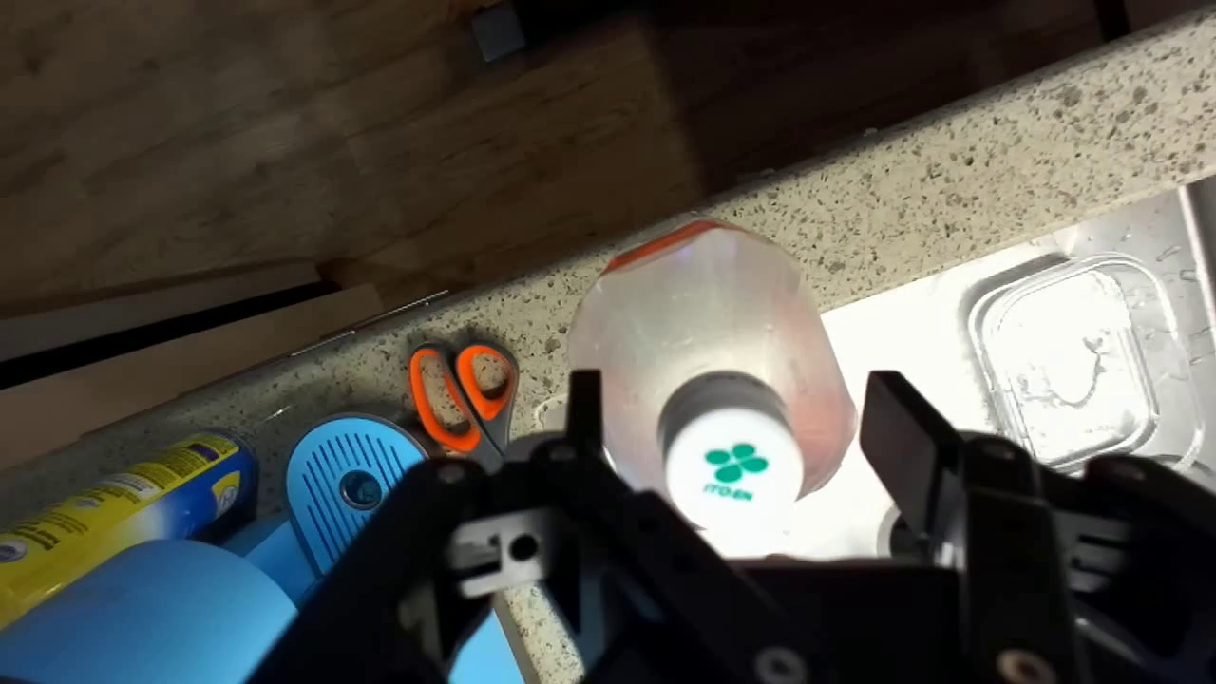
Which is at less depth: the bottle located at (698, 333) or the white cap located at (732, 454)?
The white cap.

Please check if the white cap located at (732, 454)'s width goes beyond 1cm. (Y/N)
Y.

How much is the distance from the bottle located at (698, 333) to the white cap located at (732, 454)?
4.5cm.

